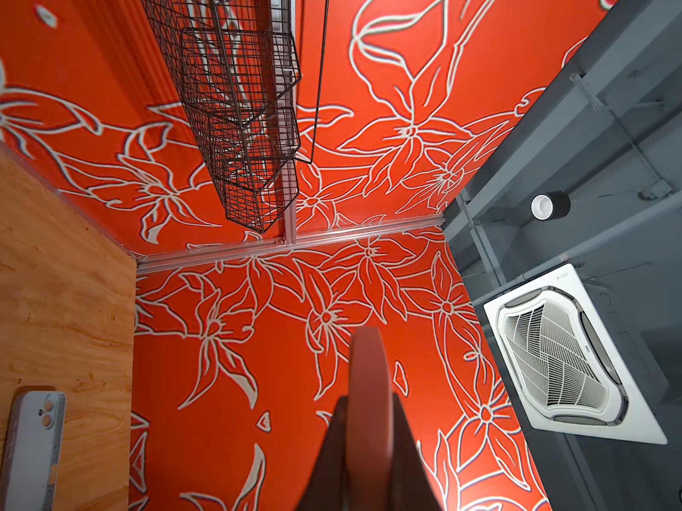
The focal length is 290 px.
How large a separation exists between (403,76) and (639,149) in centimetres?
248.4

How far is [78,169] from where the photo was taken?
52.2 centimetres

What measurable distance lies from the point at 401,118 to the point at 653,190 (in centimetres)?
238.1

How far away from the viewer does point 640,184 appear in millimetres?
1864

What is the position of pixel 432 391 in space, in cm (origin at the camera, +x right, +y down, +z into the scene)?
(26.4, 35.8, 80.7)

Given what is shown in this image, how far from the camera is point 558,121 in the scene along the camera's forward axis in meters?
1.910

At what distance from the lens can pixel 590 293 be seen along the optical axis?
1.694 metres

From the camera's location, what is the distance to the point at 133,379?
0.739 metres

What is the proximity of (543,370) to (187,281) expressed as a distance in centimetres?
230.8

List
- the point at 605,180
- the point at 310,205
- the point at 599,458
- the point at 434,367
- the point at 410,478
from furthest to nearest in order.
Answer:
the point at 599,458 > the point at 605,180 > the point at 434,367 > the point at 310,205 > the point at 410,478

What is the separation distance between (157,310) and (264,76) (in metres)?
0.651

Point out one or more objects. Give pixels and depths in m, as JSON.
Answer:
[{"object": "grey-blue phone case", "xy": [32, 446], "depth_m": 0.407}]

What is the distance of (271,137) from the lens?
0.531m

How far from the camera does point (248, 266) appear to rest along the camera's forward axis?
88.0 cm

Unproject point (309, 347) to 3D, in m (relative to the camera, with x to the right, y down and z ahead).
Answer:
(-0.083, 0.237, 0.816)

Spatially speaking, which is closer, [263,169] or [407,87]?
[407,87]

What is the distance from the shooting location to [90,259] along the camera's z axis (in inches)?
22.79

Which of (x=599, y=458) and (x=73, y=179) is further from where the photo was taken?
(x=599, y=458)
